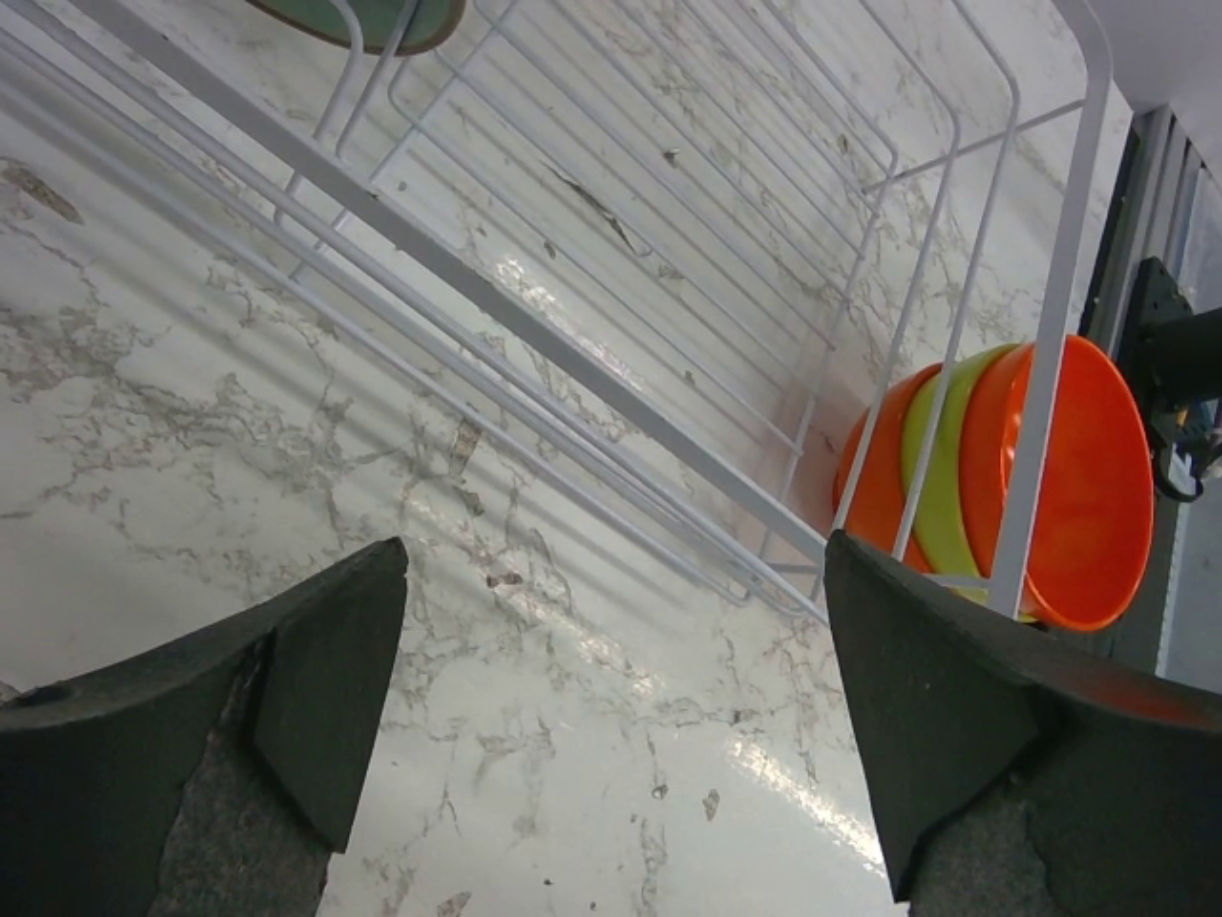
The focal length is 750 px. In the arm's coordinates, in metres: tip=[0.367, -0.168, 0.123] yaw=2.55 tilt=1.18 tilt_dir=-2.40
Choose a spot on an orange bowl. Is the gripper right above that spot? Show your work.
Orange bowl: pixel (1093, 533)
Going straight down, the gripper lands at: (445, 589)
Offset right in the image: about 0.252 m
Offset up in the image: about 0.026 m
Image right, in the arm's axes = (cos(yaw), sin(yaw)) = (cos(2.55), sin(2.55)) = (-0.830, 0.558)
Image up, in the arm's axes = (-sin(yaw), cos(yaw)) = (-0.558, -0.830)
Move = offset right * image right + offset up * image up = 0.252 * (-0.830, 0.558) + 0.026 * (-0.558, -0.830) = (-0.224, 0.119) m
New position = tip + move = (0.367, -0.168) + (-0.224, 0.119) = (0.143, -0.049) m
Distance to move = sqrt((-0.224)^2 + 0.119^2) = 0.254 m
Lined up (within 0.02 m)? 0.254 >= 0.02, so no
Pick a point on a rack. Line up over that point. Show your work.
Rack: pixel (592, 218)
Going straight down, the gripper lands at: (445, 589)
Offset right in the image: about 0.053 m
Offset up in the image: about 0.152 m
Image right, in the arm's axes = (cos(yaw), sin(yaw)) = (cos(2.55), sin(2.55)) = (-0.830, 0.558)
Image up, in the arm's axes = (-sin(yaw), cos(yaw)) = (-0.558, -0.830)
Move = offset right * image right + offset up * image up = 0.053 * (-0.830, 0.558) + 0.152 * (-0.558, -0.830) = (-0.129, -0.097) m
New position = tip + move = (0.367, -0.168) + (-0.129, -0.097) = (0.238, -0.265) m
Distance to move = sqrt((-0.129)^2 + (-0.097)^2) = 0.161 m
Lined up before moving (within 0.02 m)? 0.161 >= 0.02, so no
